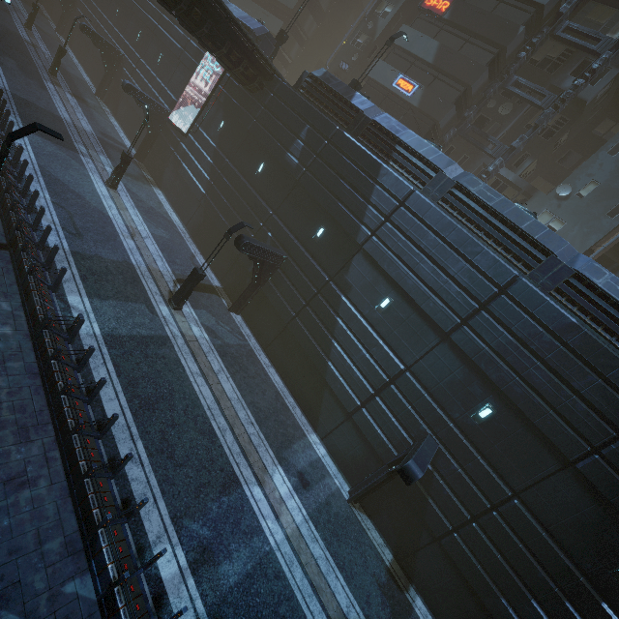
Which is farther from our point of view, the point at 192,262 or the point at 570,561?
the point at 192,262

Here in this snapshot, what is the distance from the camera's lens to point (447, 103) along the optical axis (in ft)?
77.3

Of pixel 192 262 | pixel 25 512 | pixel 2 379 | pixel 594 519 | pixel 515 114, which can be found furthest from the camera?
pixel 515 114

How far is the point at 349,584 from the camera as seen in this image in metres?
11.2

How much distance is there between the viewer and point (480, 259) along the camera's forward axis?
12938 mm

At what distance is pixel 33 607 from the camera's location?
19.9 feet

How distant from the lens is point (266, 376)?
16.9 meters

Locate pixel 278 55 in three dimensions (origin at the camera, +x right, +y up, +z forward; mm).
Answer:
(-3894, 31454, 38344)

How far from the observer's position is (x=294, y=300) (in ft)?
57.5

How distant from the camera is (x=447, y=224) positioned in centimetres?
1371

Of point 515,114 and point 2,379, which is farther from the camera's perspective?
point 515,114

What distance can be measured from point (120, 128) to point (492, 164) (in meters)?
32.8

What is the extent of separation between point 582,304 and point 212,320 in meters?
16.6

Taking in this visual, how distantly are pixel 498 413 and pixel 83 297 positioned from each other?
1711cm

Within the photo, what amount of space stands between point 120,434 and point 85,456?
1.94 m

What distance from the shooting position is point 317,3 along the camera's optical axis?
36562mm

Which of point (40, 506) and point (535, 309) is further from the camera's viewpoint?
point (535, 309)

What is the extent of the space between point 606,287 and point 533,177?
20.5 m

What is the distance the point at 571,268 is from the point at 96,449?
55.5 ft

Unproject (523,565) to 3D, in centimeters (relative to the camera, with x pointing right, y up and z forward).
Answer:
(785, -938, 1134)

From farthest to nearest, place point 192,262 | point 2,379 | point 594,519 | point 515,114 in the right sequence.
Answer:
point 515,114, point 192,262, point 594,519, point 2,379

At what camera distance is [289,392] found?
17.3 metres

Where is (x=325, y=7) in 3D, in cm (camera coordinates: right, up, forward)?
(190, 3604, 3691)
